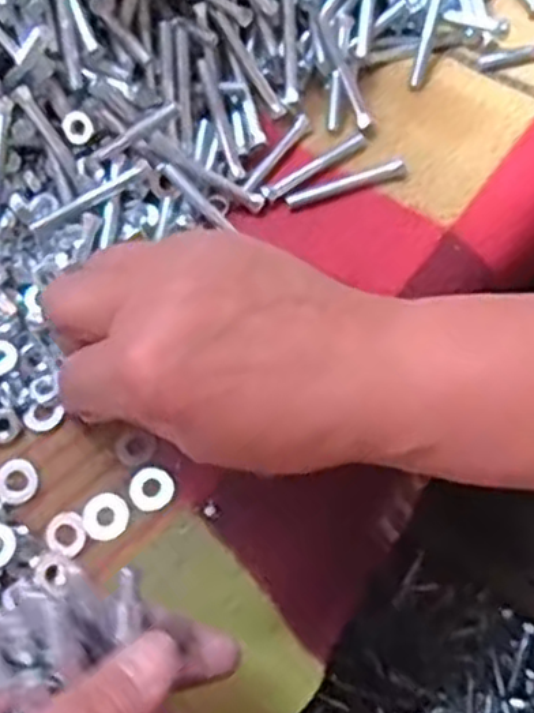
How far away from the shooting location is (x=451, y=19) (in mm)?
441

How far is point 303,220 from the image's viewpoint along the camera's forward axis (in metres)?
0.401

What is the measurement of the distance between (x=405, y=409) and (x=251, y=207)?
0.459ft

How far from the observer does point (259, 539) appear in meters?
0.364

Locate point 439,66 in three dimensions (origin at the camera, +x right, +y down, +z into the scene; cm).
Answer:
(8.7, -14.6, 43.6)

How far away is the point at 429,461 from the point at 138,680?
0.118 m

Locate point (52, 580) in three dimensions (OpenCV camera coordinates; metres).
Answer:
(-0.082, 0.085, 0.348)

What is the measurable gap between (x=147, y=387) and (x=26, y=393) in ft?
0.326

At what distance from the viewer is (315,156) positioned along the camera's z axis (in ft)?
1.371

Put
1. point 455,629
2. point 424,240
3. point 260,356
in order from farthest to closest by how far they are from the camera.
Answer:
point 455,629 > point 424,240 > point 260,356

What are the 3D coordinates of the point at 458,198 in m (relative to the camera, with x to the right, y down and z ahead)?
(0.088, -0.073, 0.402)

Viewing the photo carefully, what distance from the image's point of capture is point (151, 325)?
0.288m

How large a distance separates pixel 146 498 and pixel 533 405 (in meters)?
0.150

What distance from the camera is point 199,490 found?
0.352 meters

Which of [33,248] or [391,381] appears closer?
[391,381]

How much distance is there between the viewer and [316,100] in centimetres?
43.3

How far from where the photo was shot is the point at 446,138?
0.417 meters

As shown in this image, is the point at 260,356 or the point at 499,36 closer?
the point at 260,356

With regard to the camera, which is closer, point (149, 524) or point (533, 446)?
point (533, 446)

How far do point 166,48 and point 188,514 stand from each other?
0.206 m

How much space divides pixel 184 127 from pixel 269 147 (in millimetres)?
41

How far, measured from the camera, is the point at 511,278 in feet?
1.326

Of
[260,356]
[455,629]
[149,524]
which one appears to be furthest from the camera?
[455,629]
